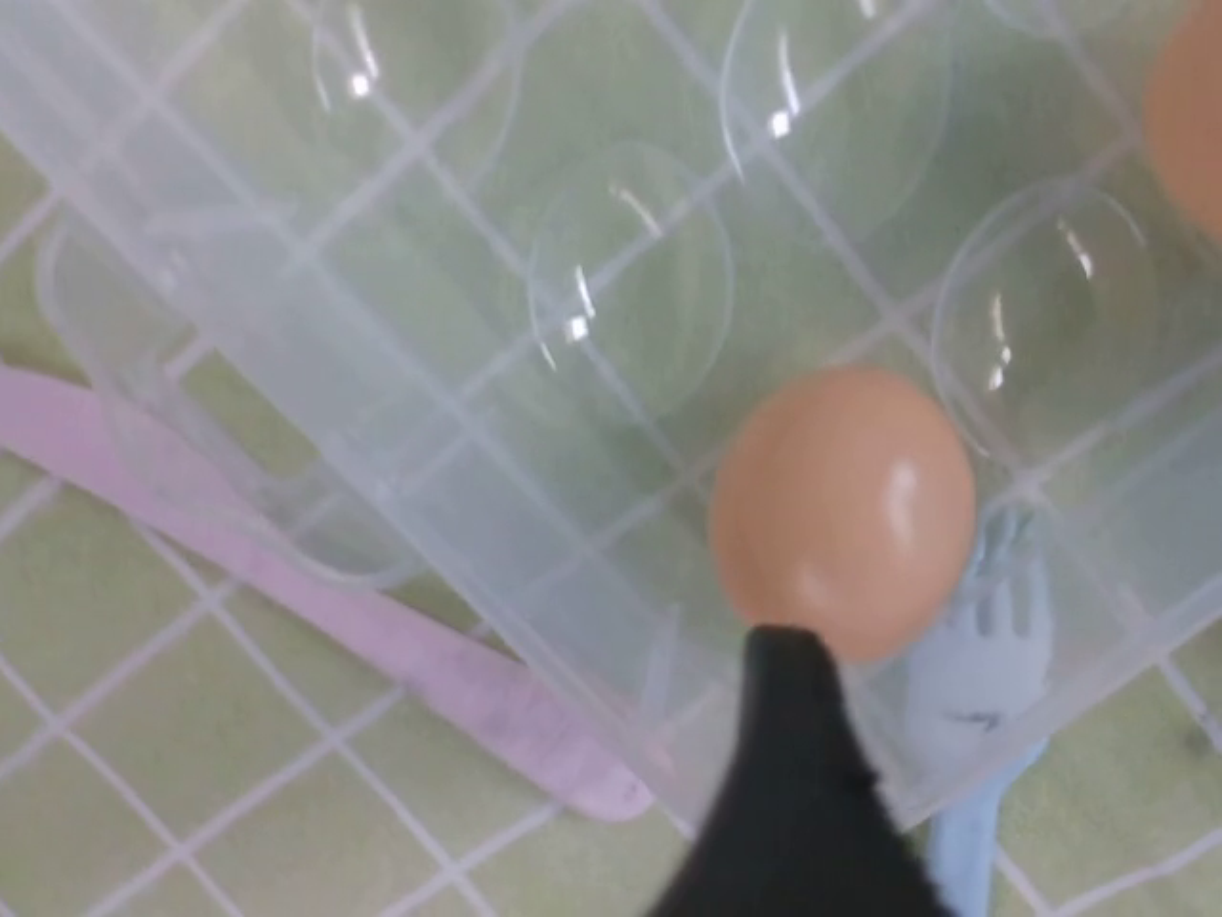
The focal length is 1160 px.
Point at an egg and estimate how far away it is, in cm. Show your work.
Location: (842, 514)
Opposite edges: (723, 458), (966, 556)
Size in pixels = √((966 − 723)² + (556 − 458)²) = 262 px
Actual size ≈ 4.2 cm
Distance = focal length × actual size / size in pixels = 1160 × 4.2 / 262 = 18.6 cm
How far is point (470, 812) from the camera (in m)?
0.256
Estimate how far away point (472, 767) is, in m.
0.253
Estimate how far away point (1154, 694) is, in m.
0.224
